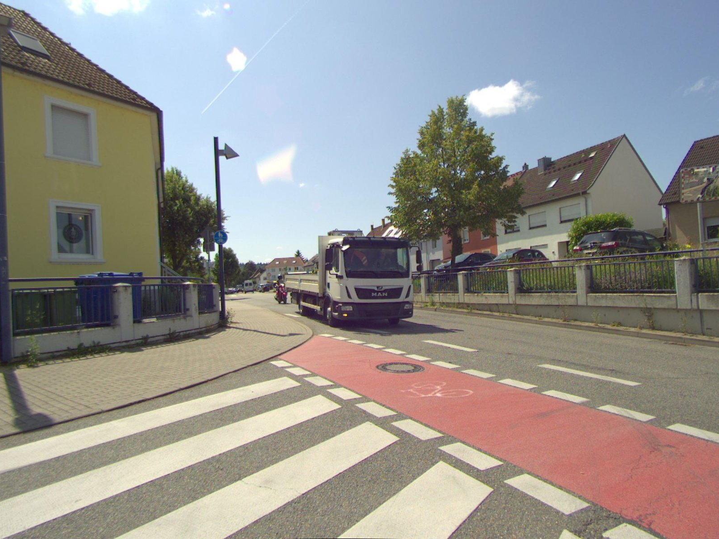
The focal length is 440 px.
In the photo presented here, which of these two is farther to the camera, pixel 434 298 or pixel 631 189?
pixel 631 189

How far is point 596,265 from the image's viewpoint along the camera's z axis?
13347 millimetres

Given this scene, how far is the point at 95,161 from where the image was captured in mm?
14118

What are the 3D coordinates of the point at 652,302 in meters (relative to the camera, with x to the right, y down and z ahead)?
(7.30, 0.79, 11.25)

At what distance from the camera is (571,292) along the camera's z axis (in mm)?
13157

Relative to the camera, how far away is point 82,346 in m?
8.28

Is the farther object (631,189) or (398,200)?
(631,189)

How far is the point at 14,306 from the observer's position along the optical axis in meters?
7.93

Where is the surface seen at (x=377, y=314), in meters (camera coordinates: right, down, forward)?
(0.51, 1.21, 12.50)

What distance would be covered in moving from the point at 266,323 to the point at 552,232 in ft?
112

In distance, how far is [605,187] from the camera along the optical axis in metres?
37.7

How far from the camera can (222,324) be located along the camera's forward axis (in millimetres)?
13119

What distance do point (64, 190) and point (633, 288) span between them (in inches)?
654

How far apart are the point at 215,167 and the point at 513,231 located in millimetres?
37217

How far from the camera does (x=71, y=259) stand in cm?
1336

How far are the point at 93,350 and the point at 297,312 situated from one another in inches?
351

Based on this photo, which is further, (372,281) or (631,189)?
(631,189)

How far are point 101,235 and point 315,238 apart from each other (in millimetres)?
7070

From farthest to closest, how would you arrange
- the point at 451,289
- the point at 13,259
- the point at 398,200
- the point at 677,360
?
the point at 398,200 → the point at 451,289 → the point at 13,259 → the point at 677,360

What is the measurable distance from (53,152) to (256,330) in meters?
8.52

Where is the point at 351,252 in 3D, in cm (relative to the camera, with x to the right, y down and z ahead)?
(-26, -51, 1374)

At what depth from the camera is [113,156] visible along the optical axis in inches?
578

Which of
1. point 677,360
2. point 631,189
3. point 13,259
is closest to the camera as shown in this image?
point 677,360
